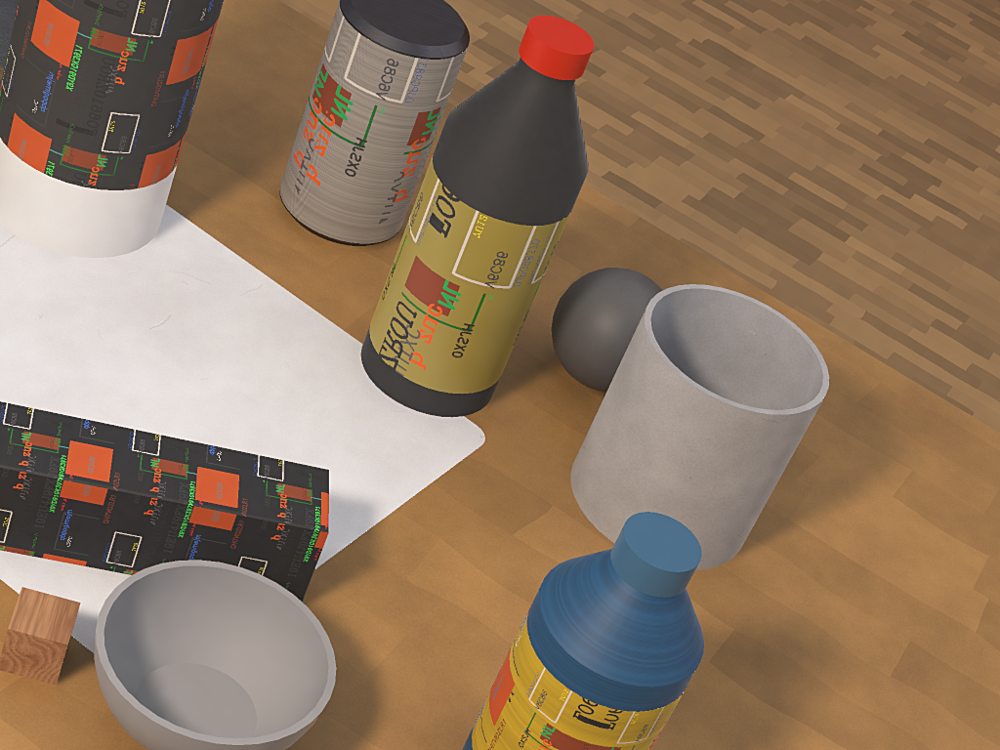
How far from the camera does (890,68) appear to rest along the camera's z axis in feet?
10.876

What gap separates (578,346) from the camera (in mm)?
1001

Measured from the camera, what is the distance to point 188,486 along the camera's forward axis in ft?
2.684

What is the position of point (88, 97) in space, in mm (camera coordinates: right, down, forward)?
(-183, -124, 926)

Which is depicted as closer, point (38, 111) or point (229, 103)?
point (38, 111)

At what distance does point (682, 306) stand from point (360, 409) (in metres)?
0.156

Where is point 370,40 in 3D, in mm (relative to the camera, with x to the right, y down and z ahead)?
(-61, -159, 987)

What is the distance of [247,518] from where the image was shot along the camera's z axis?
2.682ft

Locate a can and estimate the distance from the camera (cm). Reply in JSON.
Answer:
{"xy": [372, 117], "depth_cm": 100.8}

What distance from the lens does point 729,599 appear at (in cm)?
94.5

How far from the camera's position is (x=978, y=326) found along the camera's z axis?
9.134ft

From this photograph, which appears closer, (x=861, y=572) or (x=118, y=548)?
(x=118, y=548)

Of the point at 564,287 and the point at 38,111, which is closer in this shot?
the point at 38,111

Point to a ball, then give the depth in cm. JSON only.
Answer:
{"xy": [600, 322], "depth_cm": 99.4}

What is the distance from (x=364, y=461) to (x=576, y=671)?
0.724 ft

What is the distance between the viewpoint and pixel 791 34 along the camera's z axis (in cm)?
329.2

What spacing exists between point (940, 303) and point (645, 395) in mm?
1963

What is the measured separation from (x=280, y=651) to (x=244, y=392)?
0.177m

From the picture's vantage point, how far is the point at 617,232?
115.4cm
